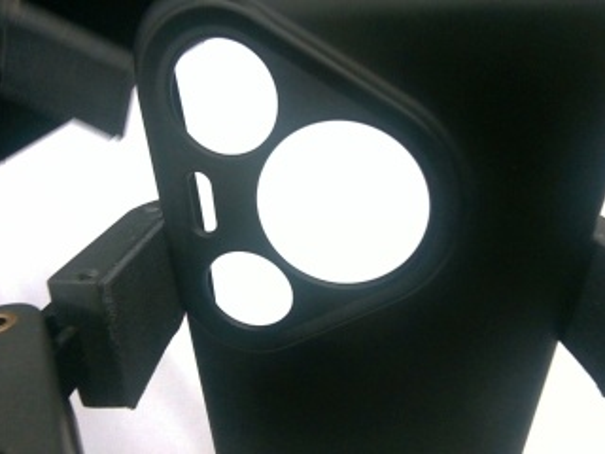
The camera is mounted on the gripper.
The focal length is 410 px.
- Find the black phone case and give the pixel. (Use null if it's out of view.)
- 416,284
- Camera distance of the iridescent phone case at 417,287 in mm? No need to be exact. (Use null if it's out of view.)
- null
